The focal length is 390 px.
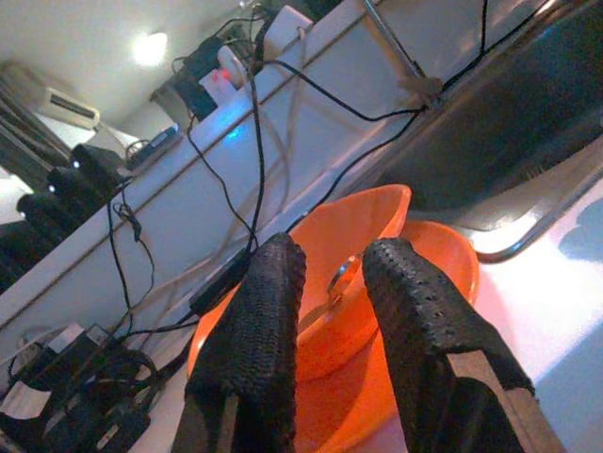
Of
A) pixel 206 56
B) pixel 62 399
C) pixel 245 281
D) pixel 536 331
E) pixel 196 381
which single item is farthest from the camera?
pixel 206 56

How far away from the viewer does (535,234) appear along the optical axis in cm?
21.8

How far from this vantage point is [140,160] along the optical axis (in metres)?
0.572

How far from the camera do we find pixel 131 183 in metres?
0.601

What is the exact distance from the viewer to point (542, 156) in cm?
60.7

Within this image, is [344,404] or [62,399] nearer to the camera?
[344,404]

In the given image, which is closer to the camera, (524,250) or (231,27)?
(524,250)

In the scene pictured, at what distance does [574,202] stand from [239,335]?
0.743ft

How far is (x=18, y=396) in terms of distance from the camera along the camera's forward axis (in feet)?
1.669

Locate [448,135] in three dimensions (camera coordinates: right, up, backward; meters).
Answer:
(0.224, 0.148, -0.605)

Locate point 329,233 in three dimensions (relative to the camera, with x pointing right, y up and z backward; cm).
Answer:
(1.9, -0.5, -32.8)

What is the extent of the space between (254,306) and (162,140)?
21.88 inches

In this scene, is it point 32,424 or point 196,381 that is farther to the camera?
point 32,424

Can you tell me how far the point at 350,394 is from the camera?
205 millimetres

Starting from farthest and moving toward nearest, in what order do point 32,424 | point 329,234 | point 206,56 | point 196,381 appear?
point 206,56 > point 32,424 > point 329,234 > point 196,381

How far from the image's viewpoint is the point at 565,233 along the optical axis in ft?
0.669

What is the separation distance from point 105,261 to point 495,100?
687 mm

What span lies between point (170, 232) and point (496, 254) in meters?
0.534

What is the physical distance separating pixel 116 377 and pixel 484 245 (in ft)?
1.651

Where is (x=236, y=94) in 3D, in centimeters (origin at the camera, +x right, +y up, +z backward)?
(-11.3, 21.5, -61.0)

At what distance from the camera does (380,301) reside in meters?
0.089

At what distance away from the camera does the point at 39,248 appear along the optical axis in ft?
2.176

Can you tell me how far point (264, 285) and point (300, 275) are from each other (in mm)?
17
